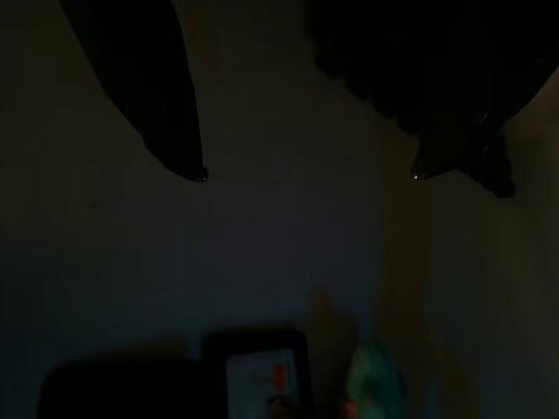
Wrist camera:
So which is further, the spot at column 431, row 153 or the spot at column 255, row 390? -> Probably the spot at column 255, row 390.
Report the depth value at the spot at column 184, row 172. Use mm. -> About 101 mm from the camera.
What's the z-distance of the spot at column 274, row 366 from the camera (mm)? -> Approximately 233 mm.
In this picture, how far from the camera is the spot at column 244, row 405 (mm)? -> Around 211 mm.
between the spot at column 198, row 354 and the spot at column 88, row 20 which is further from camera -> I'd go with the spot at column 198, row 354.
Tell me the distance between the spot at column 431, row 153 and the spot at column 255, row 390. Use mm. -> The distance is about 187 mm.
